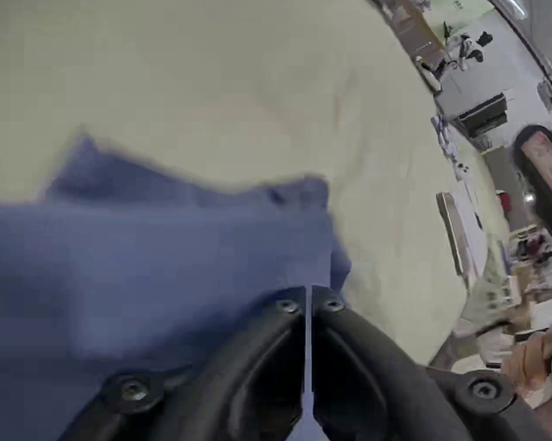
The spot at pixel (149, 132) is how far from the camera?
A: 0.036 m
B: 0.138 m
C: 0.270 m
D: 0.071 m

B: 0.138 m

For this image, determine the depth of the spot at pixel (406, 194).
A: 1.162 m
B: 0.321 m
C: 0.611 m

B: 0.321 m

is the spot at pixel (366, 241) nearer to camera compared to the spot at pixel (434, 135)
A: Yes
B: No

A: Yes

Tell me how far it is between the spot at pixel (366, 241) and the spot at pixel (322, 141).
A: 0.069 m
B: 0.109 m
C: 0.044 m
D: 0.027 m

B: 0.109 m

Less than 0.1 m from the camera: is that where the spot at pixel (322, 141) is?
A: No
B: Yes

A: No

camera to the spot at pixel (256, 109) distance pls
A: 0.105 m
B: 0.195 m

B: 0.195 m

